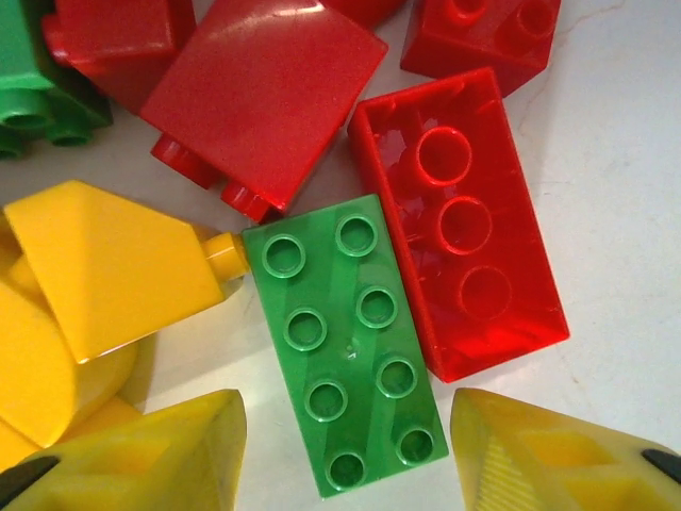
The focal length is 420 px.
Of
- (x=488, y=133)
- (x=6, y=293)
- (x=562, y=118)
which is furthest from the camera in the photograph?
(x=562, y=118)

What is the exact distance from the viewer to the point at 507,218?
0.311 ft

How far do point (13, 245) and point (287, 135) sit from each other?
0.055 m

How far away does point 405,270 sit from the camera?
91mm

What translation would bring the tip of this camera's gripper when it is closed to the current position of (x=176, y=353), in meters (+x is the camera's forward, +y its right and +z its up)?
(0.013, -0.044, 0.009)

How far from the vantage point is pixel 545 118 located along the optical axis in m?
0.117

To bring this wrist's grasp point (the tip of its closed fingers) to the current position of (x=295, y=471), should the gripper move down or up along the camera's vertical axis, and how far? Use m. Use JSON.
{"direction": "down", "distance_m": 0.023}

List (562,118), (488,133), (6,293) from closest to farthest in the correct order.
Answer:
1. (6,293)
2. (488,133)
3. (562,118)

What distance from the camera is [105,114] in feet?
0.320

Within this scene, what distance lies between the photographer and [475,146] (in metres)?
0.095

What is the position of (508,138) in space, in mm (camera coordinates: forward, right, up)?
(92, 37, 26)

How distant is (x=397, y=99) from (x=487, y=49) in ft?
0.085

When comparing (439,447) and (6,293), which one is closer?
(6,293)

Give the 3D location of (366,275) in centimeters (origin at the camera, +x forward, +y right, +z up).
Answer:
(9.1, 0.6, -0.4)

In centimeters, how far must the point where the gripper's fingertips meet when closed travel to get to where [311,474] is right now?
3.1

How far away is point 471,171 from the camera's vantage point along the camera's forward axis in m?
0.096

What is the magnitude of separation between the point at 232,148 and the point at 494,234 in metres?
0.060

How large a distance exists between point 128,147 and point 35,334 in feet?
0.168

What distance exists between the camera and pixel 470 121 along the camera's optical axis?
3.72 inches

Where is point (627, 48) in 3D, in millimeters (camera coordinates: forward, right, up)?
(119, 82, 59)

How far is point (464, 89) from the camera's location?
0.302ft

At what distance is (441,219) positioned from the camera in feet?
0.298

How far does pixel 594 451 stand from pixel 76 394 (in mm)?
89

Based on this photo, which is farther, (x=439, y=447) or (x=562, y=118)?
(x=562, y=118)

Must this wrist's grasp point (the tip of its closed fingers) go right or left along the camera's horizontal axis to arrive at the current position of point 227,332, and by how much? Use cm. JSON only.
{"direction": "left", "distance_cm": 3.1}

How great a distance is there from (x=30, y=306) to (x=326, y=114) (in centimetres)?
6.3
